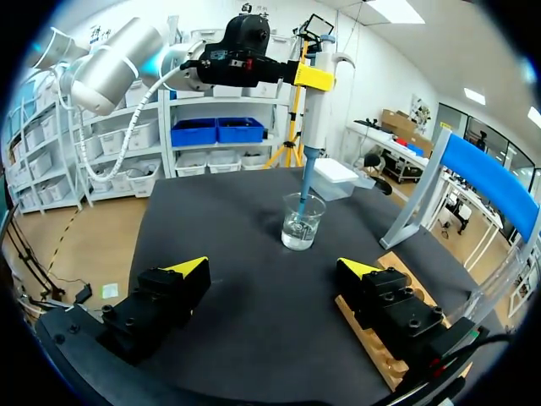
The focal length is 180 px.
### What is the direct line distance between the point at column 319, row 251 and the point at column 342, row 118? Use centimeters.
268.4 cm

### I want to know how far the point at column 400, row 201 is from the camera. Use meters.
2.124 m

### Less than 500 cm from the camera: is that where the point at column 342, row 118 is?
yes

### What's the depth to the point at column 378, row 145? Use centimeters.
277.5 cm

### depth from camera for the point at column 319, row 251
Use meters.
0.303 m

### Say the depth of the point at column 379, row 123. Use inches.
106.8 in

